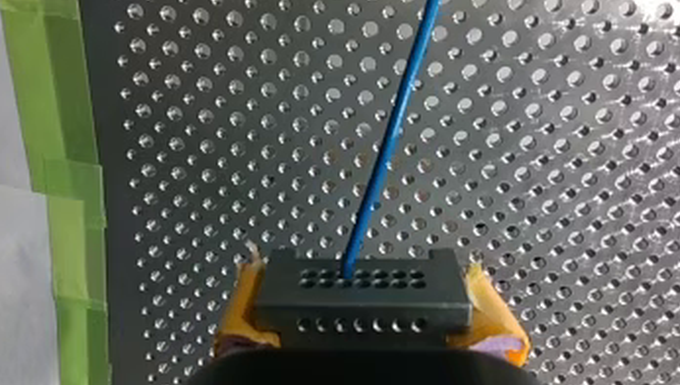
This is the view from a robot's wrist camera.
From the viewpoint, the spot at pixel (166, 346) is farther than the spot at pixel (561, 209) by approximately 75 mm.
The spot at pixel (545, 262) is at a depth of 386 mm.
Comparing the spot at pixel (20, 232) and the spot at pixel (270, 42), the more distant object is the spot at pixel (20, 232).
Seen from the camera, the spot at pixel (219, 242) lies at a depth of 408 mm.
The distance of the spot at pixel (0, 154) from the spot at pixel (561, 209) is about 369 mm.
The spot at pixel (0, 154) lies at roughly 403 mm from the camera.
